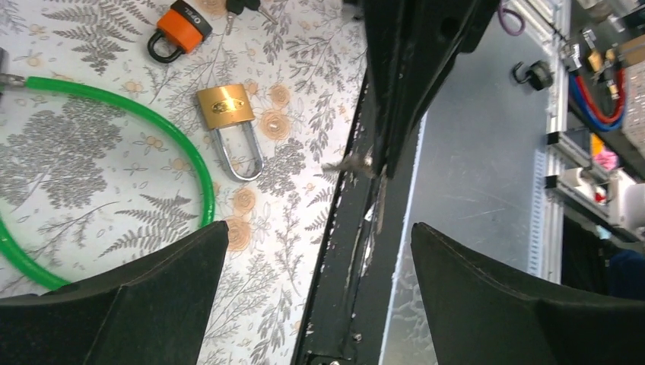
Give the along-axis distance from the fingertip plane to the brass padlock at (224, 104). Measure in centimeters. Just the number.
23.1
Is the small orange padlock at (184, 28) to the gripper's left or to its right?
left
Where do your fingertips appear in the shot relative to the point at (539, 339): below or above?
above
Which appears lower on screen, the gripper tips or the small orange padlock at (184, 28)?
the gripper tips
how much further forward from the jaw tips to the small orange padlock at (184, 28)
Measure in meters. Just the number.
0.283
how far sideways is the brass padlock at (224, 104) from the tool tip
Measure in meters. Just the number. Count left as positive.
0.112
